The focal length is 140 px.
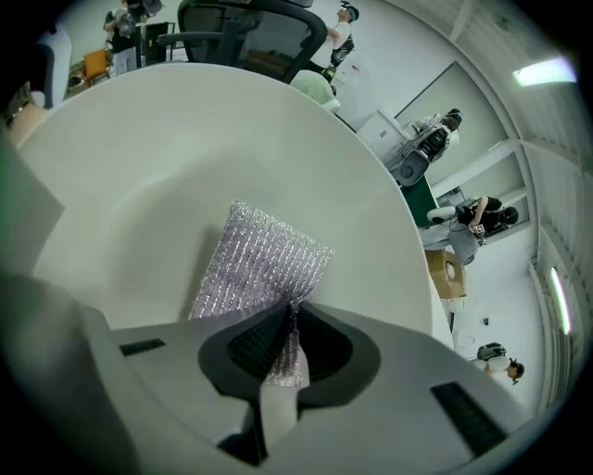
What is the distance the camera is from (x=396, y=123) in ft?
5.49

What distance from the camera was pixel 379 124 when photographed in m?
1.78

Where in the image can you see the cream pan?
(138,157)

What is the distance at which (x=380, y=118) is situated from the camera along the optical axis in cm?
170.1

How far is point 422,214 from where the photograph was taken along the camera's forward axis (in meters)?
2.10

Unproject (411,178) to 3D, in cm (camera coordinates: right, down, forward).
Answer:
(151.9, -71.5, 143.6)

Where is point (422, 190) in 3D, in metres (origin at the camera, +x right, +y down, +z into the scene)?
(2.177, -0.736, 1.851)

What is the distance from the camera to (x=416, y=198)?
200.9 cm

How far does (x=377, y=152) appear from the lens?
210.2 cm

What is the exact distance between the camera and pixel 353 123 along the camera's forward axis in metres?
2.26

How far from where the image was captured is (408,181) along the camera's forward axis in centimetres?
148.9
